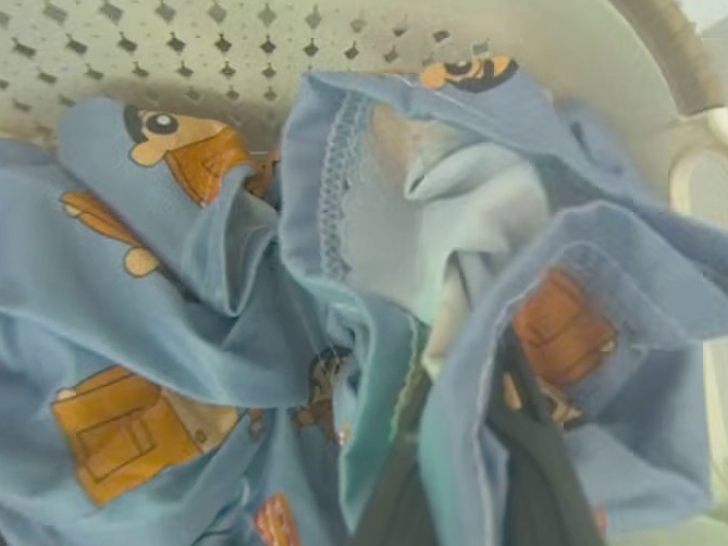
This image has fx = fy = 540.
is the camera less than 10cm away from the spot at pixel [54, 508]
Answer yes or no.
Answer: No.
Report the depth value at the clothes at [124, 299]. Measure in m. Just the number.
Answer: 0.17
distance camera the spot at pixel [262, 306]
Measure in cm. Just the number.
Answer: 18
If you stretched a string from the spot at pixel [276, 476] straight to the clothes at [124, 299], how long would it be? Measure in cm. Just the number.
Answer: 7
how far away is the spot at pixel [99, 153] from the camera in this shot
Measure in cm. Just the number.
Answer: 18
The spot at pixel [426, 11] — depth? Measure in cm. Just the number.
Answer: 14
